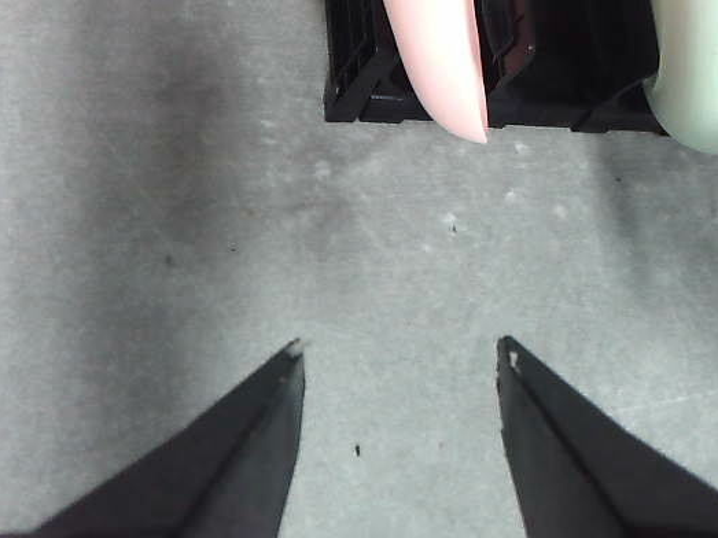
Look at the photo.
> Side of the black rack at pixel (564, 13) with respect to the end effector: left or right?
Right.
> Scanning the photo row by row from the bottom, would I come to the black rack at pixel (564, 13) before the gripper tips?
No.
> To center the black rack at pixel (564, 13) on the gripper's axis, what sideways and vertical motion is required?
Right by 9.9 centimetres, then up by 5.0 centimetres.
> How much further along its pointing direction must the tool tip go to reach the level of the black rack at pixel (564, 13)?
30.1 centimetres.
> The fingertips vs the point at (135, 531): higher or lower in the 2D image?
Higher.
